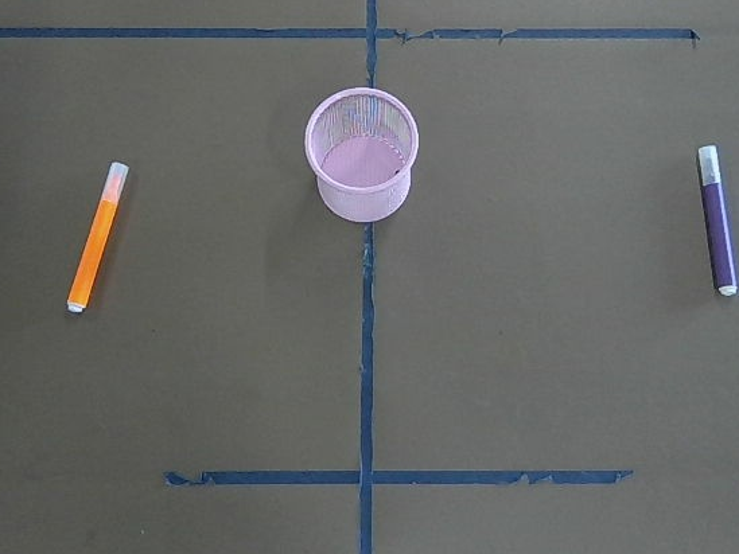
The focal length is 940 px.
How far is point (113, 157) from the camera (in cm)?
85.4
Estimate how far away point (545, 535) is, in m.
0.74
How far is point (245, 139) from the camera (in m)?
0.86
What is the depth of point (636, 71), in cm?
88.9
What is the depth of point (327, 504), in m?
0.75
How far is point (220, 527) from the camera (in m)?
0.74
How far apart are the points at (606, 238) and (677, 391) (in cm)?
14.0
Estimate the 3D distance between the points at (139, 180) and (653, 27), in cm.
50.2
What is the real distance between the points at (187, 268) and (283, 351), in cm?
11.2
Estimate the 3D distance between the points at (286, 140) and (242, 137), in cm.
4.0
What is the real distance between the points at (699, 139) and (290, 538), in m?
0.49
